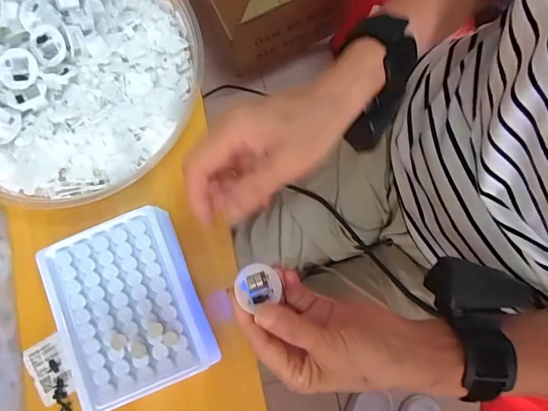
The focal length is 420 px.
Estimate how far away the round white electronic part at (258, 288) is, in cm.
28.1
